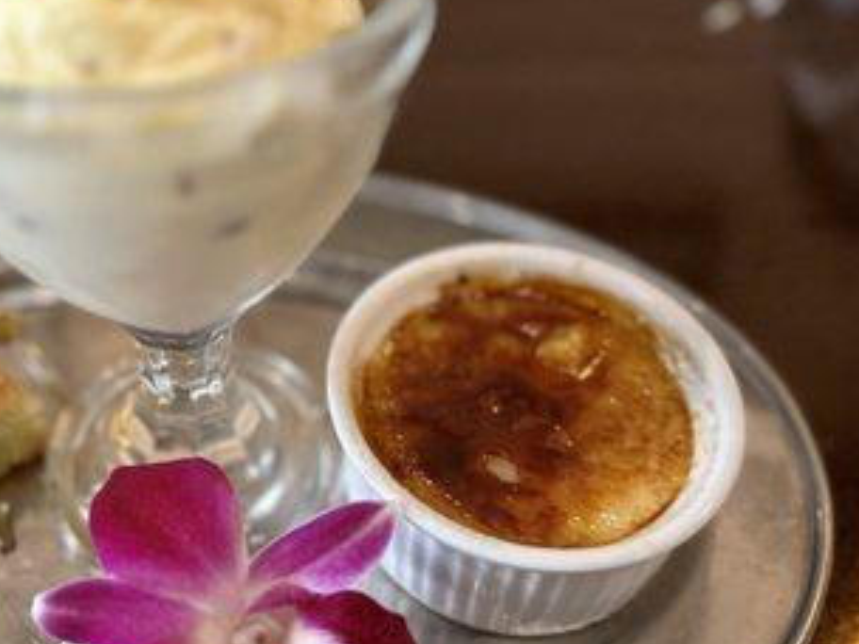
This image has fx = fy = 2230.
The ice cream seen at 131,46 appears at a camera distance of 34.3 centimeters.
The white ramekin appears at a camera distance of 36.7 centimeters.
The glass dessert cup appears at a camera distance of 33.5 centimeters.
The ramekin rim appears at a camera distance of 41.7 centimeters.
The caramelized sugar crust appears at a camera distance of 39.6 centimeters.
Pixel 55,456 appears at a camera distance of 42.5 centimeters.
